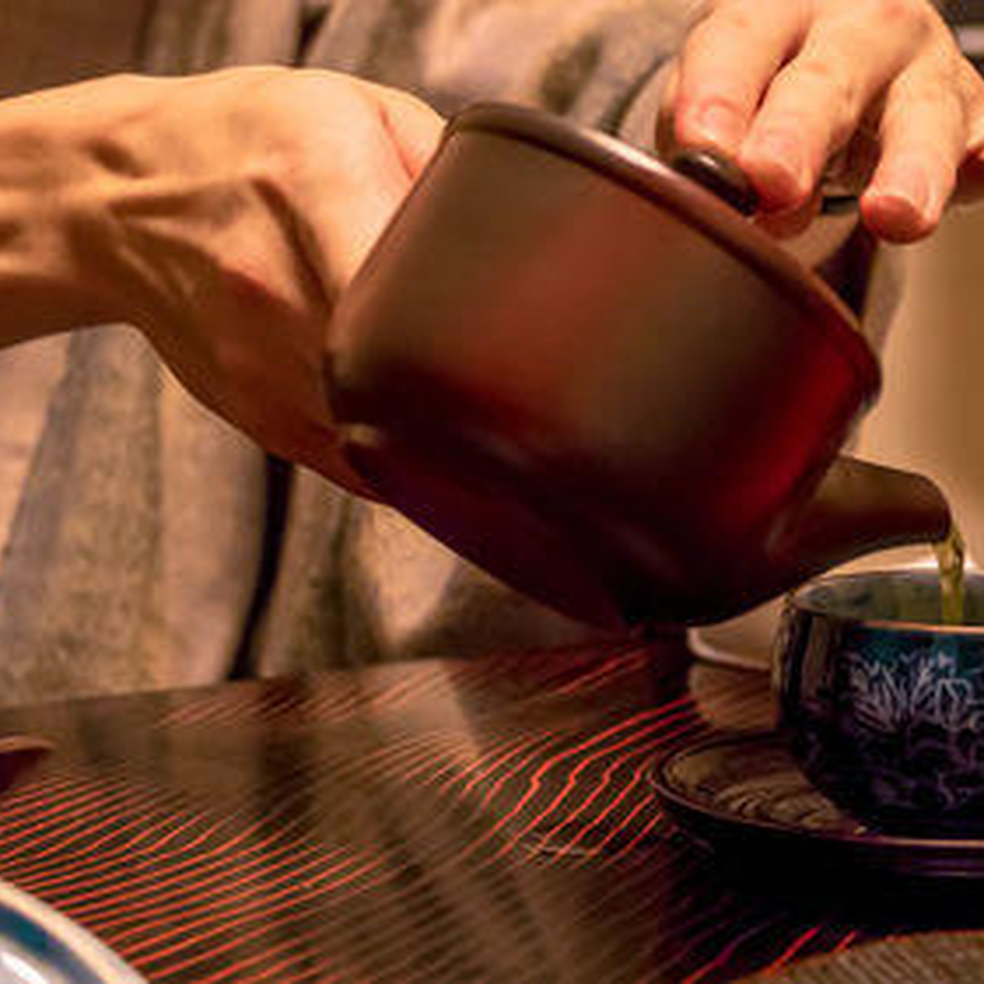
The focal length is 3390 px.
* **estimated width of the ceramic teapot at (607, 379):** 126 mm
* **the teapot lid at (688, 211) actual length:** 95 mm
* **lens-to-ceramic teapot at (607, 379) distance:** 674 mm
